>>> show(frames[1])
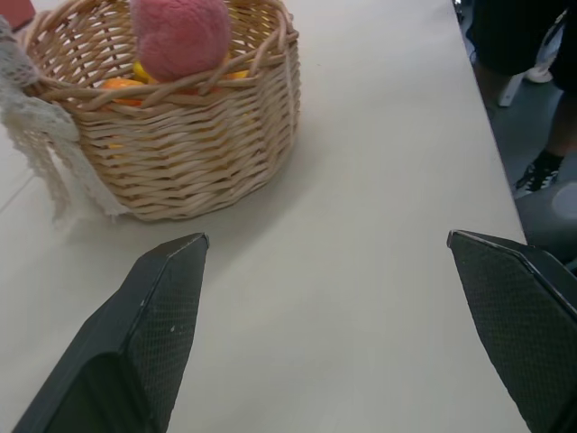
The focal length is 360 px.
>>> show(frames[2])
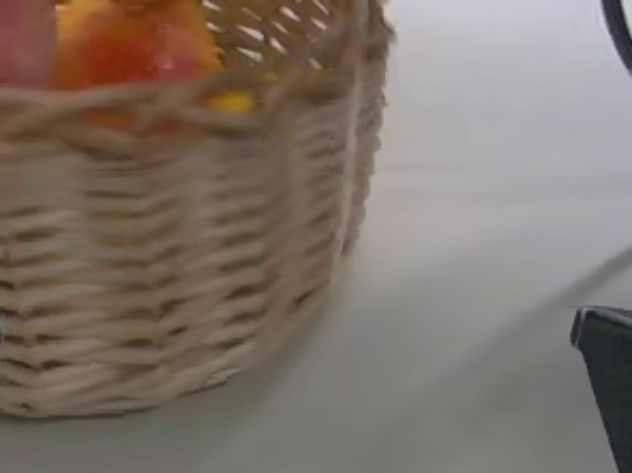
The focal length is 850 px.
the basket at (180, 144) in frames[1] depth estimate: 20.3 centimeters.
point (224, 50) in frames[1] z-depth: 20.1 centimeters.
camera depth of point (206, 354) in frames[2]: 22.7 centimeters.
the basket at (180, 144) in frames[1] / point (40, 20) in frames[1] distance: 16.9 centimeters.
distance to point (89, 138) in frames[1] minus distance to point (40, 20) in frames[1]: -5.8 centimeters.
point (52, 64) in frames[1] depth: 26.4 centimeters.
